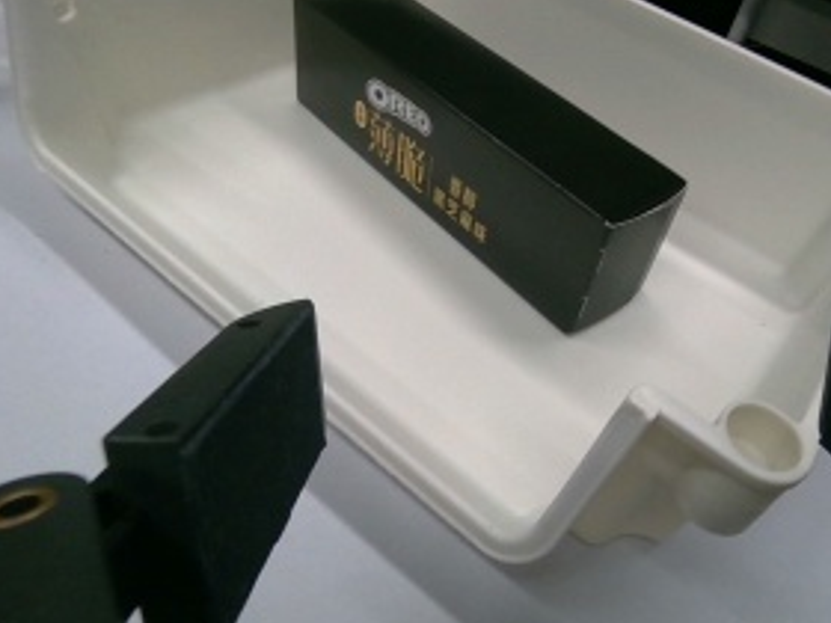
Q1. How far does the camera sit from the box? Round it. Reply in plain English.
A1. Looking through the camera, the box is about 23 cm away.

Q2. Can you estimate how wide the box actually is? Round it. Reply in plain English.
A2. To grasp the box, the gripper must open about 7 cm.

